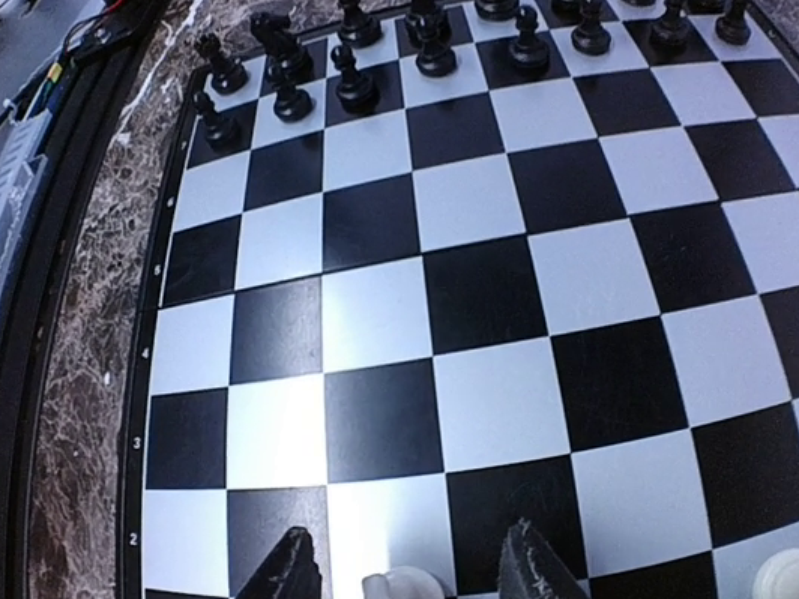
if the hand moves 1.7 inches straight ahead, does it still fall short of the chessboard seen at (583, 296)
yep
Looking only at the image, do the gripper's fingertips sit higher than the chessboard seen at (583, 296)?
nope
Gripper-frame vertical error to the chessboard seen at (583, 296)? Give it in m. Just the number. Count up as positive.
0.027
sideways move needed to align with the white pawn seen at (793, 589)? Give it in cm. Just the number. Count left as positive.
-9.3
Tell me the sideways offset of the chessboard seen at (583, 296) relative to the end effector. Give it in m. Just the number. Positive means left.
-0.047
